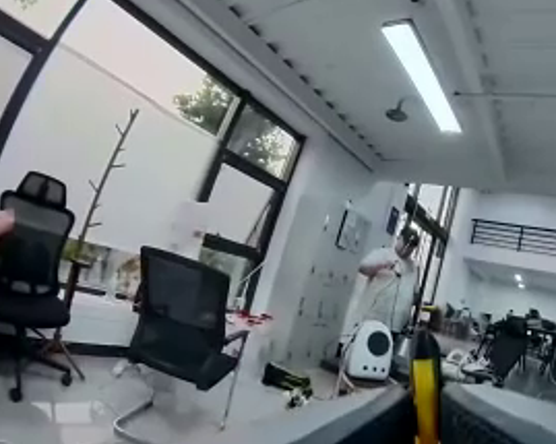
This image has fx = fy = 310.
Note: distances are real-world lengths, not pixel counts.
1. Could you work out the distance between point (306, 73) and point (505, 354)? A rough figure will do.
Straight-line distance, point (306, 73) to point (505, 354): 3.3 m.
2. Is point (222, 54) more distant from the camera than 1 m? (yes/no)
Yes.
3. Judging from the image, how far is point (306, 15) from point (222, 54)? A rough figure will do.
A straight line from point (306, 15) to point (222, 54) would be 0.9 m long.
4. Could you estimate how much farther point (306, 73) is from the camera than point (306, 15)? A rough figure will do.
Subtracting the depth of point (306, 15) from that of point (306, 73) gives 0.8 m.
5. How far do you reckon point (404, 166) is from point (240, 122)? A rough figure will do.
The distance of point (404, 166) from point (240, 122) is about 2.3 m.
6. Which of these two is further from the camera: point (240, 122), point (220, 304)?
Between point (240, 122) and point (220, 304), the object deeper in the scene is point (240, 122).
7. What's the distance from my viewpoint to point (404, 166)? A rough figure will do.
The camera's distance to point (404, 166) comes out to 4.2 m.
